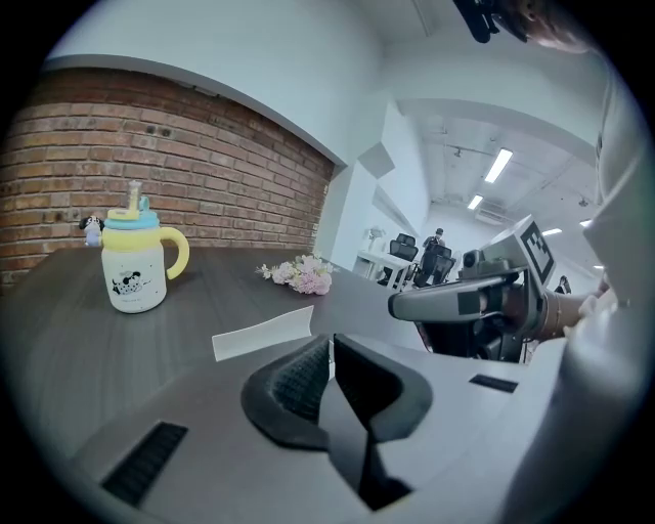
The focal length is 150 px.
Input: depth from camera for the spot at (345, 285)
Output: 57.1 cm.
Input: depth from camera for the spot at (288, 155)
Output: 80.7 cm.
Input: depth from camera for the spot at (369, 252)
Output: 182.2 cm.
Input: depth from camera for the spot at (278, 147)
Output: 74.5 cm.
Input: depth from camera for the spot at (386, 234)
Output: 257.8 cm.
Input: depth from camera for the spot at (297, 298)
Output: 39.0 cm.
